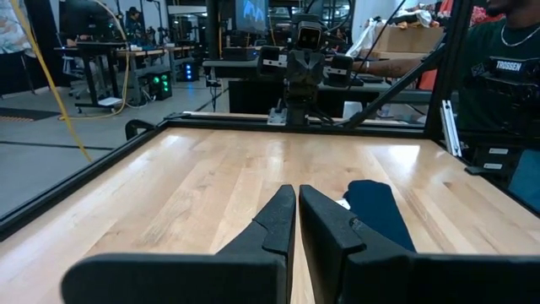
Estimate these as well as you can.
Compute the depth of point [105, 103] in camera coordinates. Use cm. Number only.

396.1

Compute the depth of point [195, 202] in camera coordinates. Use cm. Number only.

42.5

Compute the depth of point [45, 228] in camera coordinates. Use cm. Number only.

35.8

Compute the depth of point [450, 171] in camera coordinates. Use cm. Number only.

54.2

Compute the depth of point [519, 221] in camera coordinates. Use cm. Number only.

39.0

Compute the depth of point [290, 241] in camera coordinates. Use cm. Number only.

6.9

